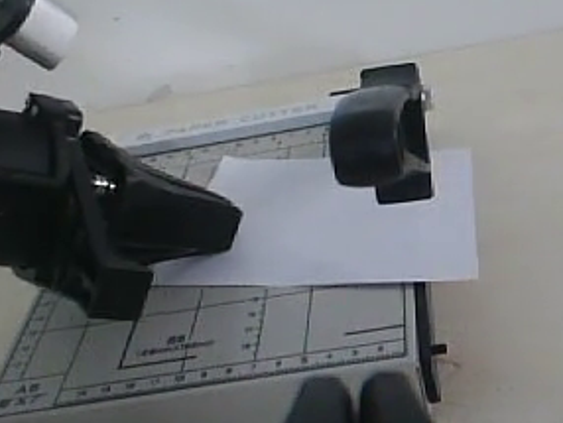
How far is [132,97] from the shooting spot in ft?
2.397

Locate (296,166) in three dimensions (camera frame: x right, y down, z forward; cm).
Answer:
(0.8, -2.4, 50.8)

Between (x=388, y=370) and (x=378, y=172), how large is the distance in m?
0.138

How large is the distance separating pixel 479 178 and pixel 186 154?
0.165 metres

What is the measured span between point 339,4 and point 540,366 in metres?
0.351

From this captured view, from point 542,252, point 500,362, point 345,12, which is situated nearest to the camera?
point 500,362

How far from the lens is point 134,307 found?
0.373 meters

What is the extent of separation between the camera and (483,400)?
38.7cm

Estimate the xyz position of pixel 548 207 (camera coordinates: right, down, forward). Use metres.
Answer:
(0.136, -0.002, 0.485)

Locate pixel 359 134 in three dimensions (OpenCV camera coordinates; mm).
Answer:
(20, -19, 242)

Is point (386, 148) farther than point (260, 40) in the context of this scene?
No

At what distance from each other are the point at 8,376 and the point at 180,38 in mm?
342

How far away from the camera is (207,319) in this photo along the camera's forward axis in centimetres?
41.5

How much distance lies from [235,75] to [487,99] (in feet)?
0.654

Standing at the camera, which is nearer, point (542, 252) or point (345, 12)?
point (542, 252)

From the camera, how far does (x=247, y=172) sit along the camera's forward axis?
51.6cm

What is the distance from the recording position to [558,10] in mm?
653

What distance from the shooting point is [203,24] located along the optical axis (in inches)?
27.15

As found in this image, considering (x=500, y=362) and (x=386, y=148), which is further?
(x=500, y=362)

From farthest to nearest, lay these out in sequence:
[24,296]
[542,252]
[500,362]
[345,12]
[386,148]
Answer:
[345,12] > [24,296] > [542,252] > [500,362] > [386,148]

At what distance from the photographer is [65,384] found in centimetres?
40.3

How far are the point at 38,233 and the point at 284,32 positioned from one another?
351 mm

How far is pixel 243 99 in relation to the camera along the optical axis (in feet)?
2.280
